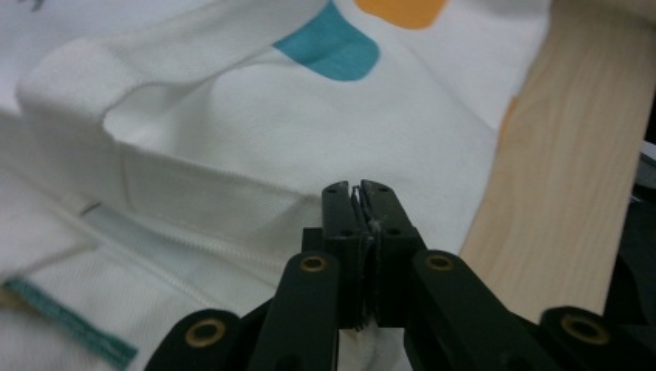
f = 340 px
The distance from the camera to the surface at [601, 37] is 284 millimeters.
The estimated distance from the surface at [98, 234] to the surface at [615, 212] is 263 millimeters.
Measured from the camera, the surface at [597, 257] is 166 millimeters away.
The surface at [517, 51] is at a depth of 248 millimeters.
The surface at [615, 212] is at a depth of 184 millimeters.
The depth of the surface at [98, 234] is 147 millimeters.
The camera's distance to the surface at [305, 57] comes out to 211 millimeters.
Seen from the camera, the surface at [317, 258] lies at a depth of 75 millimeters.
